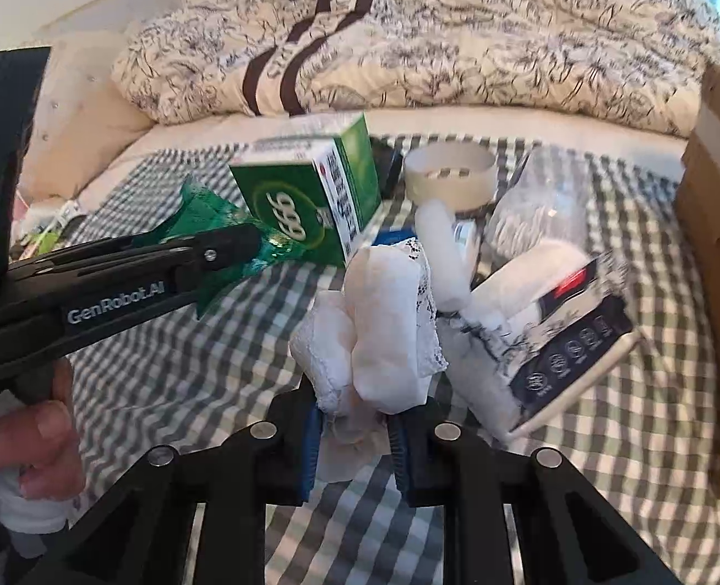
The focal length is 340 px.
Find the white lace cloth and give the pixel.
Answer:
[377,328]

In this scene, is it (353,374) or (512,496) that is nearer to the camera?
(512,496)

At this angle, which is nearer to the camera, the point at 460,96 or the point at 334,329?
the point at 334,329

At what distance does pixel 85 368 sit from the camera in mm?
246

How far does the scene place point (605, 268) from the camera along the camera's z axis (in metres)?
0.154

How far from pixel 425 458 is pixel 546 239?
129 millimetres

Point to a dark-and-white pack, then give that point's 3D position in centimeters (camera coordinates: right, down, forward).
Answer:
(558, 339), at (10.6, 2.6, 15.9)

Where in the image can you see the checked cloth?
(190, 366)

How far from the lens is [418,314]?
0.098 meters

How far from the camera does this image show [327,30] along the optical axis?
538 millimetres

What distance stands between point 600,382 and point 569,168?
139mm

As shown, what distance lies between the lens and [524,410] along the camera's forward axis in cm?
14.1

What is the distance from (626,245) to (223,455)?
286 mm

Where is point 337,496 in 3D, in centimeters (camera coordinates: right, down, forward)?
(-1.1, 10.4, 15.1)

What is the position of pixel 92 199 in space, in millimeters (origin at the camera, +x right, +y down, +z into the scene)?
(-539, -182, 508)

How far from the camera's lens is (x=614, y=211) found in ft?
0.732

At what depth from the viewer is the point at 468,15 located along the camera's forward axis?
468mm

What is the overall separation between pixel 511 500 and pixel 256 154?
234 millimetres

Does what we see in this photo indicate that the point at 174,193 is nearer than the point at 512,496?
No

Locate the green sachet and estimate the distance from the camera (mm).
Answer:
[200,210], 162 mm

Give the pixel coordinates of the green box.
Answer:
(311, 196)

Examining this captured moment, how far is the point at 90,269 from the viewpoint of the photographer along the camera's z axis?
7.8 centimetres
